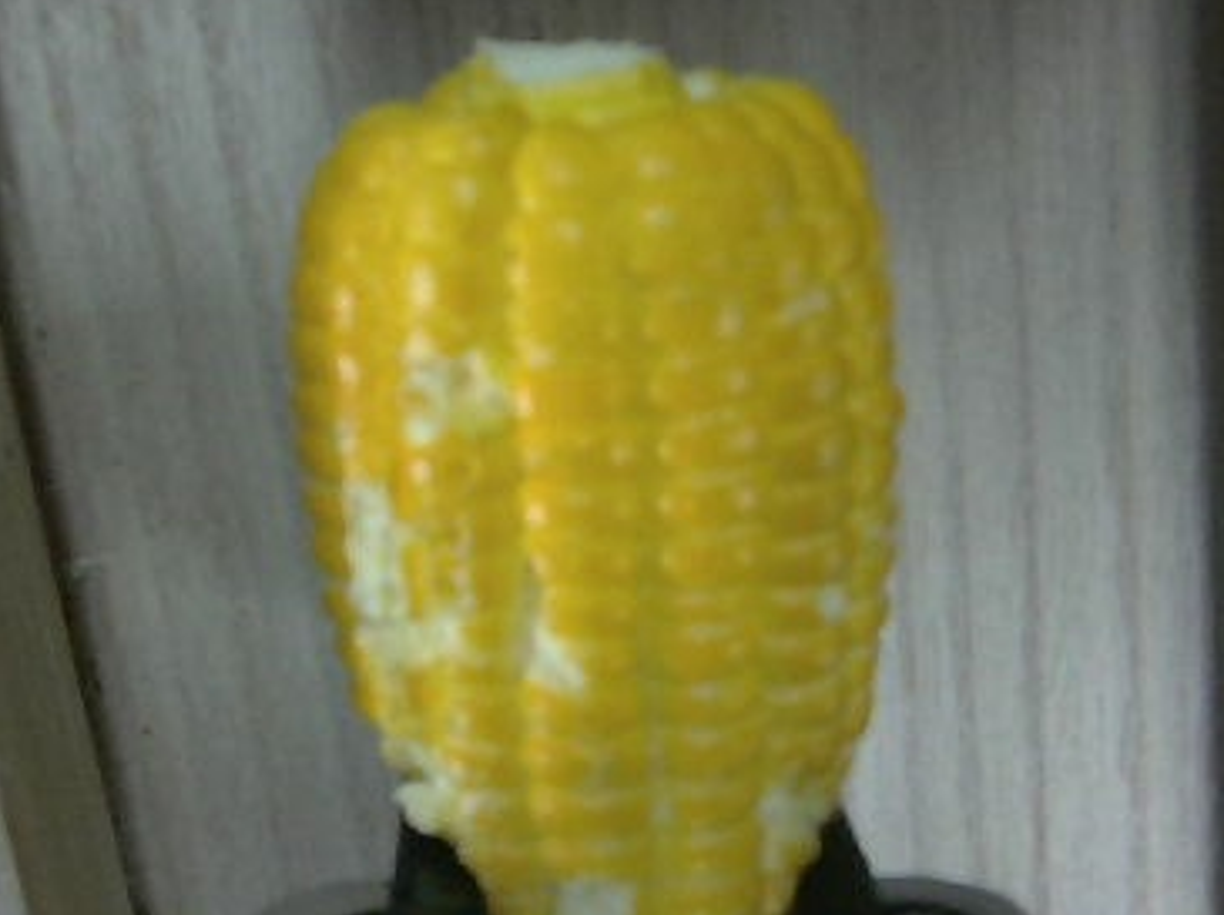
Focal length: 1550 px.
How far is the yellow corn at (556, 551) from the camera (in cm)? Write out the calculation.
Actual size ≈ 4.4 cm
Edges: (320, 551), (890, 551)
Size in pixels = 890 - 320 = 570 px
Distance = focal length × actual size / size in pixels = 1550 × 4.4 / 570 = 12.0 cm
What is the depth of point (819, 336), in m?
0.114
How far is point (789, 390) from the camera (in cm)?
11.2
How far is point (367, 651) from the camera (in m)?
0.119
